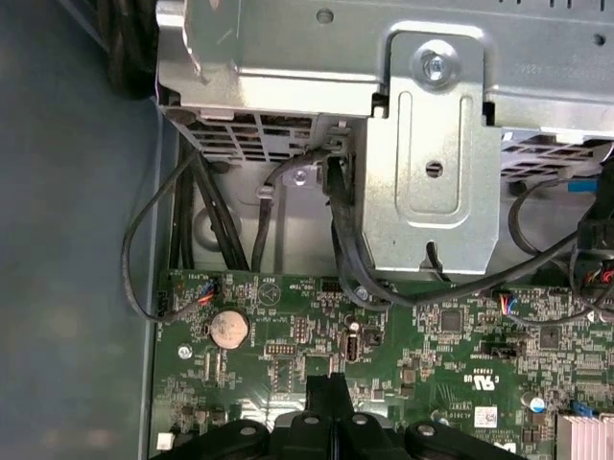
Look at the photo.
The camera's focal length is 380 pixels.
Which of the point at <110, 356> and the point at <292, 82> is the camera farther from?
The point at <110, 356> is the farther one.
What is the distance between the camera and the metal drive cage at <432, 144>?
I'd say 13.2 centimetres.
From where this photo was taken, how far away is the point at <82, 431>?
14.1 centimetres or so.
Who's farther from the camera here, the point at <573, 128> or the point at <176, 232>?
The point at <176, 232> is deeper.
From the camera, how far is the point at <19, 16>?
Estimated at 10.0 centimetres.
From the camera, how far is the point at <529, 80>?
13.5 centimetres, roughly.
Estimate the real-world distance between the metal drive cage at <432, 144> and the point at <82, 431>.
Approximately 16.5 centimetres.
